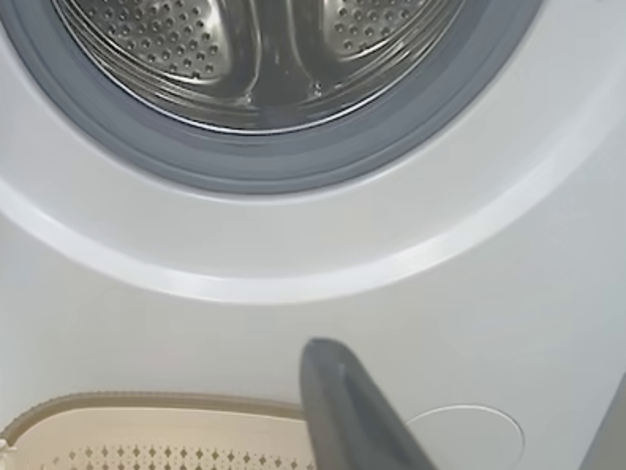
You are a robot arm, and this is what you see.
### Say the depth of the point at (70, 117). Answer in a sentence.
In this image, the depth of the point at (70, 117) is roughly 47.7 centimeters.

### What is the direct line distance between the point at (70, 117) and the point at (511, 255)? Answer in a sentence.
The estimated distance from the point at (511, 255) to the point at (70, 117) is 29.9 centimeters.

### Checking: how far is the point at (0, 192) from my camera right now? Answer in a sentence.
Along the camera's viewing axis, the point at (0, 192) is 49.0 centimeters out.

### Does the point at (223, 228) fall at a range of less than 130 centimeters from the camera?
yes

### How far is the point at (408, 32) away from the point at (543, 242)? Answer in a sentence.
As the crow flies, the point at (408, 32) to the point at (543, 242) is 16.3 centimeters.

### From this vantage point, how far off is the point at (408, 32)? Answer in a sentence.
From the look of it, the point at (408, 32) is 49.5 centimeters from the camera.

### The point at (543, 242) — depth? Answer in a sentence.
The z-distance from the camera to the point at (543, 242) is 54.1 centimeters.

